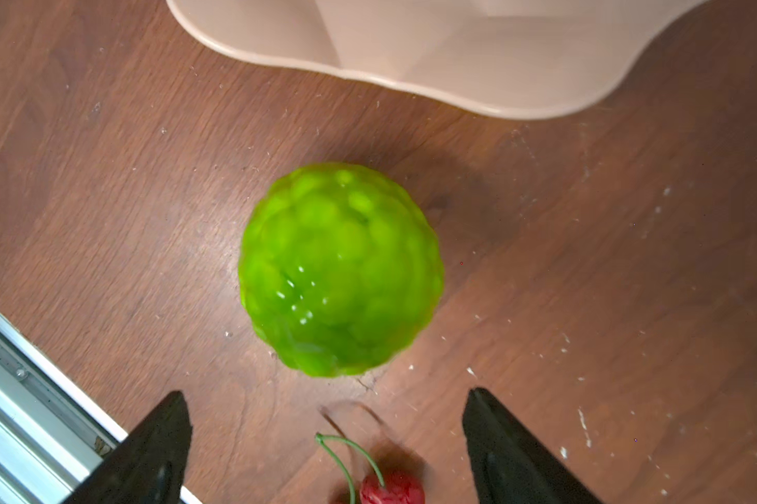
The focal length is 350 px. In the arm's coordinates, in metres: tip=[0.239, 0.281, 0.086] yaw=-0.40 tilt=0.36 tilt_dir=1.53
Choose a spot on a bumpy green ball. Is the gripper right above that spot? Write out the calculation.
Bumpy green ball: pixel (341, 268)
Going straight down, the gripper lands at: (331, 372)
Offset right in the picture ≈ 0.003 m
Offset up in the picture ≈ 0.033 m
Picture right, in the arm's axes = (cos(yaw), sin(yaw)) = (cos(-0.40), sin(-0.40)) = (0.921, -0.389)
Picture up, in the arm's axes = (-sin(yaw), cos(yaw)) = (0.389, 0.921)
Move = offset right × picture right + offset up × picture up = 0.003 × (0.921, -0.389) + 0.033 × (0.389, 0.921) = (0.016, 0.029) m
Target = tip + move = (0.239, 0.281) + (0.016, 0.029) = (0.255, 0.310) m
Length of the move = √(0.016² + 0.029²) = 0.033 m
Lined up (within 0.02 m)? 0.033 ≥ 0.02, so no
